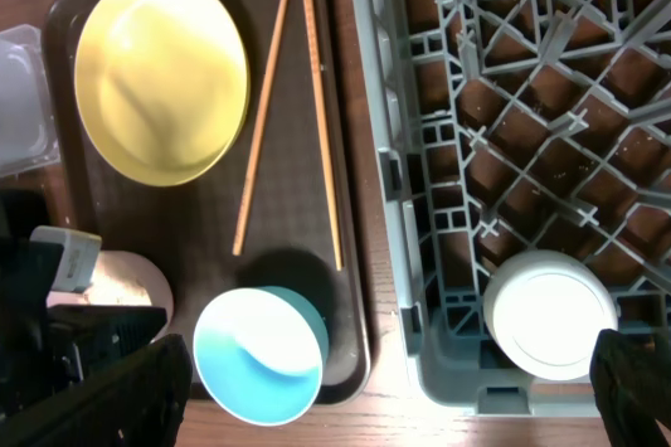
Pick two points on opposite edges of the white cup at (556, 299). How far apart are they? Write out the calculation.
Physical size ~ 5.9 cm
Edge pixels: (514, 362), (581, 263)
Size in the image = sqrt((581 - 514)**2 + (362 - 263)**2) = 120 px
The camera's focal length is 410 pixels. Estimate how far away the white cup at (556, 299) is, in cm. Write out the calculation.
Distance = focal length * physical size / size in the image = 410 * 5.9 / 120 = 20.2 cm
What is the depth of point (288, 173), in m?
0.36
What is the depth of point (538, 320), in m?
0.20
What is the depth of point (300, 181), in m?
0.36
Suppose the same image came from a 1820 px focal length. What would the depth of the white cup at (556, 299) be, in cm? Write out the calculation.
Distance = focal length * physical size / size in the image = 1820 * 5.9 / 120 = 89.5 cm
